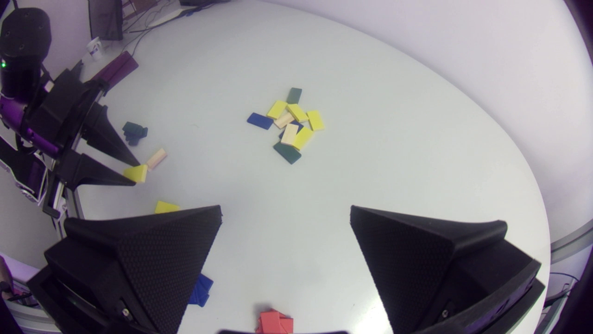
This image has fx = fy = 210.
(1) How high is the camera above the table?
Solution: The camera is at 29cm.
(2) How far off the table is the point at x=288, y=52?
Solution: It's 0cm up.
